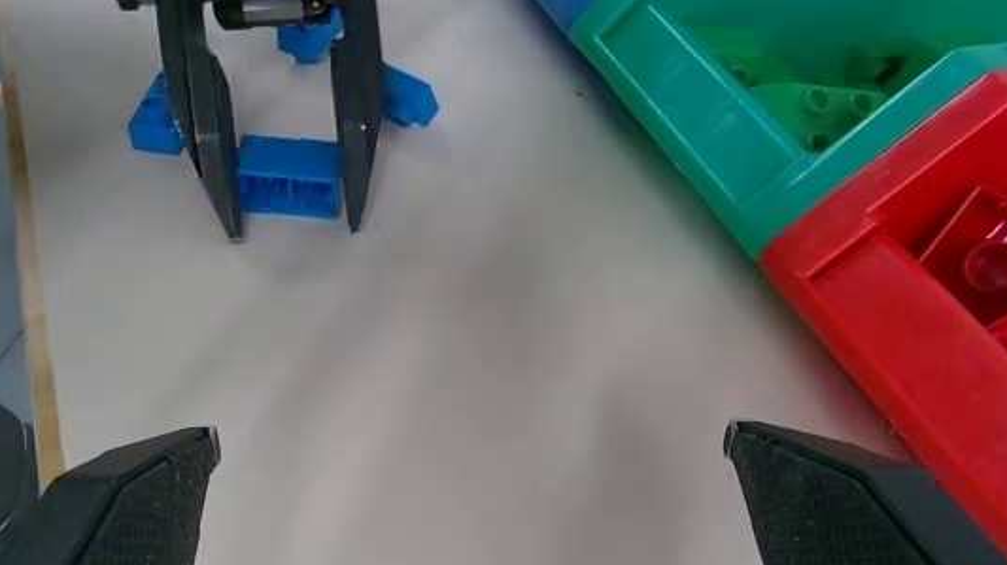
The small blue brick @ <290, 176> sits 0.22 m from the camera.
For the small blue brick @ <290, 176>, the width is 0.03 m.
